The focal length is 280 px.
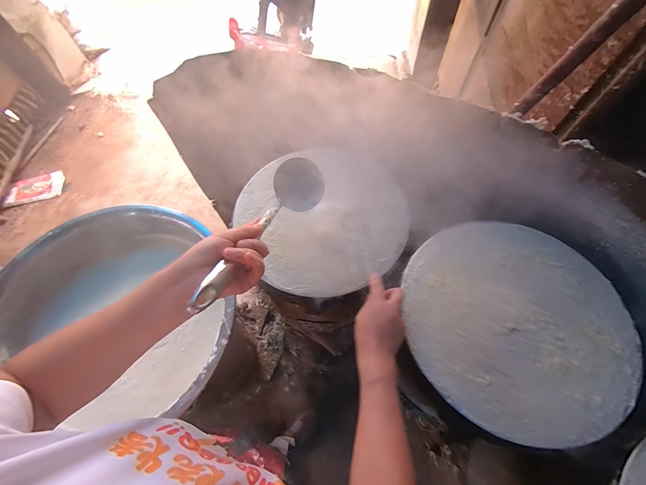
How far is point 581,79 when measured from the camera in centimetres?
59.6

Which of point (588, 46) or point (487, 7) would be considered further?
point (487, 7)

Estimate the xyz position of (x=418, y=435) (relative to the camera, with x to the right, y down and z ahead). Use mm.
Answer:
(386, 781, 1129)

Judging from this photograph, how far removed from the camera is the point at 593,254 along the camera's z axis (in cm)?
61.3

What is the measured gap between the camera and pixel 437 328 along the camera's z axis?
0.481 meters

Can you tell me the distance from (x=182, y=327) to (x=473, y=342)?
2.089ft

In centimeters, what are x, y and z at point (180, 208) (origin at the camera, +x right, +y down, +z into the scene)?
(-94.4, -22.4, 184.7)

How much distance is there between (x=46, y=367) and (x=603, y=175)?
2.769 ft

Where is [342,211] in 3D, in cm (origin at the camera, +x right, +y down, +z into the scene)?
(4.1, -6.5, 58.8)

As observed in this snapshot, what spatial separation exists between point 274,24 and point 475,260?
2.019 metres

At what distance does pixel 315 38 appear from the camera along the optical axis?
2.187 metres

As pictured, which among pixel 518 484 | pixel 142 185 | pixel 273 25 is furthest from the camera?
pixel 142 185

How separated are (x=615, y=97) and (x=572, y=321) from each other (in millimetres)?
432

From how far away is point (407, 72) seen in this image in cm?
207.0

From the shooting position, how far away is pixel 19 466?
0.594 ft

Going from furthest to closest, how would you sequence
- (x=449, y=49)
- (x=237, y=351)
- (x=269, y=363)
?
(x=449, y=49) → (x=269, y=363) → (x=237, y=351)

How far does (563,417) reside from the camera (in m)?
0.413

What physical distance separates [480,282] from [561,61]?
47.3 cm

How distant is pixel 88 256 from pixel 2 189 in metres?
1.945

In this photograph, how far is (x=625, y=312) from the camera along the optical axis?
476mm

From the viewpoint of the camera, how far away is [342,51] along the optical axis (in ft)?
7.454

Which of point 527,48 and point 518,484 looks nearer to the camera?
point 518,484

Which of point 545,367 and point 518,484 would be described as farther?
point 518,484
